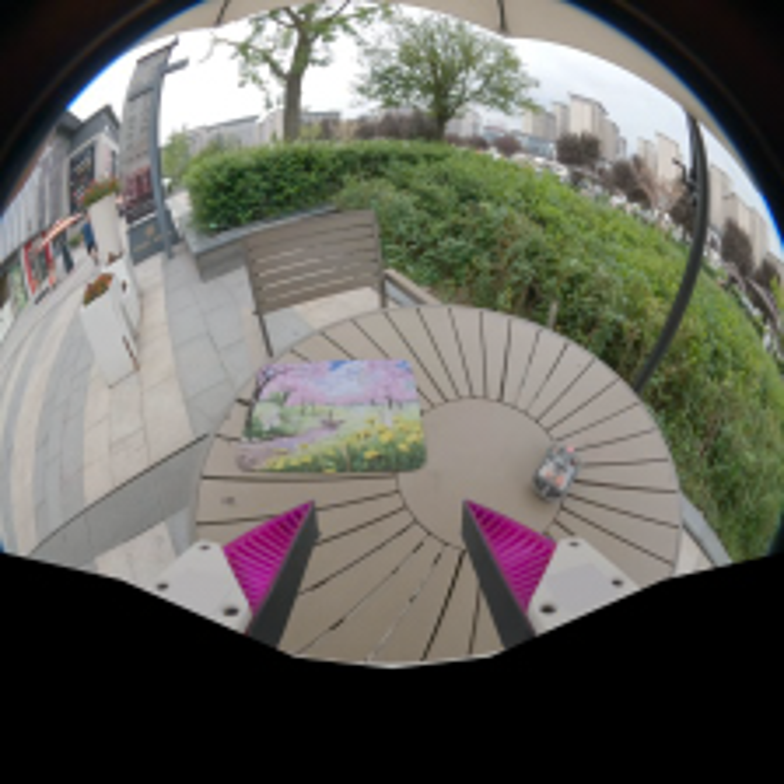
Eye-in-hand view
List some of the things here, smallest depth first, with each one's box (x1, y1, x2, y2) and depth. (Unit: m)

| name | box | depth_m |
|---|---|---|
| small transparent jar | [532, 444, 581, 500] | 0.378 |
| colorful floral placemat | [238, 360, 427, 472] | 0.461 |
| brown slatted chair | [242, 210, 388, 357] | 0.980 |

